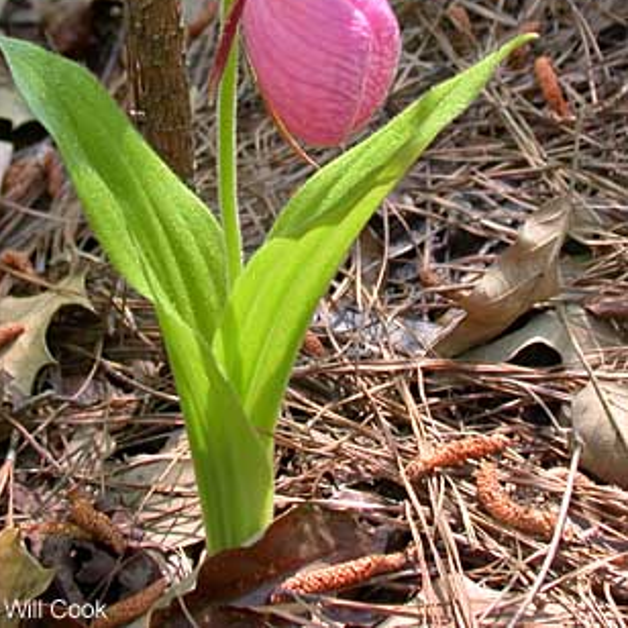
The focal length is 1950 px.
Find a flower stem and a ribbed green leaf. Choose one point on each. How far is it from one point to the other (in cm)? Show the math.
Flower stem: pixel (229, 111), depth ≈ 58.0 cm
Ribbed green leaf: pixel (162, 276), depth ≈ 58.5 cm
Offset in the image plane ≈ 5.3 cm
Depth offset = 58.5 − 58.0 = 0.5 cm
Straight-line distance = √(offset in the image plane² + depth offset²) = √(5.3² + 0.5²) = 5.3 cm
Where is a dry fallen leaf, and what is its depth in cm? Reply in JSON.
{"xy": [512, 280], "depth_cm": 66.3}
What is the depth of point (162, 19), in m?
0.672
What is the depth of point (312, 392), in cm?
66.3
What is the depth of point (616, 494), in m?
0.605
